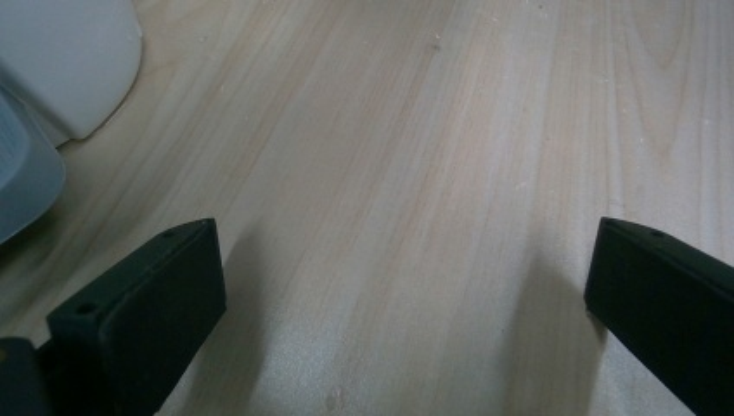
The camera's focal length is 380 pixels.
The spot at 37,108 sits deeper in the scene than the spot at 113,337, by 1.8 in.
Seen from the camera, the spot at 168,283 lies at a depth of 2.6 in.
The scene depth at the spot at 572,174 is 4.5 in.
The scene depth at the spot at 309,134 is 4.7 in.
Of the spot at 296,177 and the spot at 688,248, the shallower in depth is the spot at 688,248.
The distance separating the spot at 688,248 and the spot at 309,134 is roughly 3.9 in.
